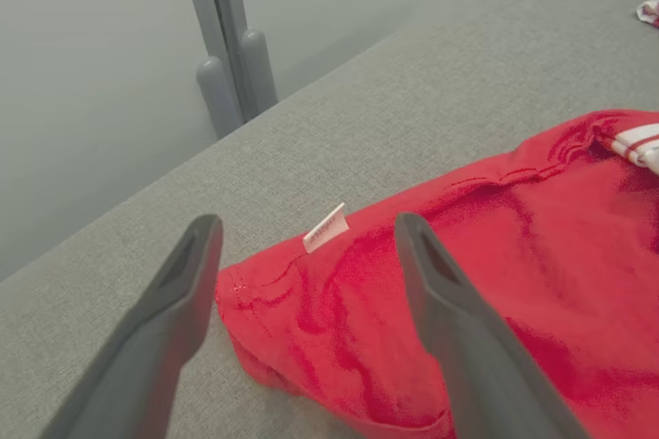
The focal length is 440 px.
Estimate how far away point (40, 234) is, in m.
0.510
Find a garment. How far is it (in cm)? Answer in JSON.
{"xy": [608, 231], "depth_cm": 19.4}
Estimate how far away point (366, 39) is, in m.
0.757
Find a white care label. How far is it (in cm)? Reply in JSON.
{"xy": [333, 226], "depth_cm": 22.3}
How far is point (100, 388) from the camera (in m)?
0.062
